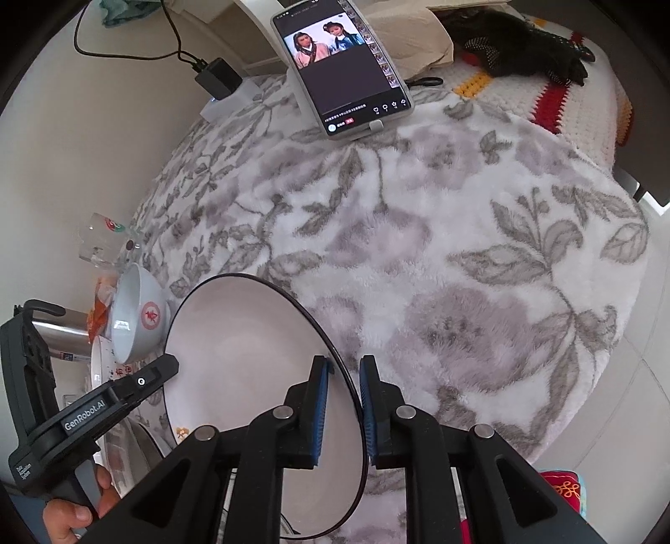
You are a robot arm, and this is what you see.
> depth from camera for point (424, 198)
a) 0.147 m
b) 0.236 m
a)
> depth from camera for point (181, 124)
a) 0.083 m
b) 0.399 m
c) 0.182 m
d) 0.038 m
b)
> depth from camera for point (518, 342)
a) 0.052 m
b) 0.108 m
b)
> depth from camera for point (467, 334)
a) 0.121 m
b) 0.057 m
a)
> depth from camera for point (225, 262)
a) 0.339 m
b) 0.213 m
b)
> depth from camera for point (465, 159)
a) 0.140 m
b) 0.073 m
a)
